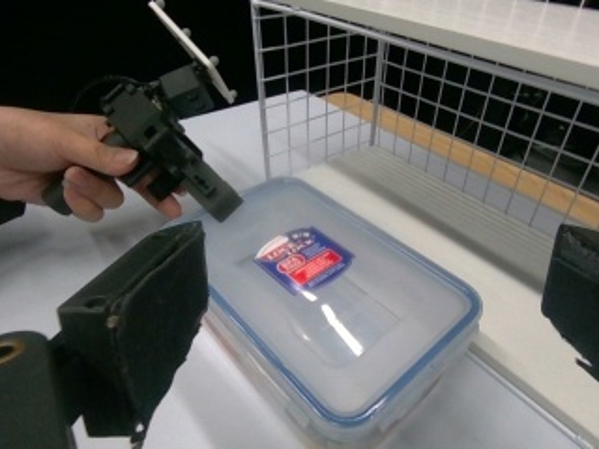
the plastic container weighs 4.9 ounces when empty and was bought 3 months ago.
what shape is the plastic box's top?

rectangle with rounded corners

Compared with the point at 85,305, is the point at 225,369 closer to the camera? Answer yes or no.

No.

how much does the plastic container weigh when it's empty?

4.9 ounces

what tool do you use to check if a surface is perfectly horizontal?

a spirit level

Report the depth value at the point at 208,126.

582 millimetres.

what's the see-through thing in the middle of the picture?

a plastic food container

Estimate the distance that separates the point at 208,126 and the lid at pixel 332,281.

408 millimetres.

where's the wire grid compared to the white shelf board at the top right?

the wire grid is below the white shelf board.

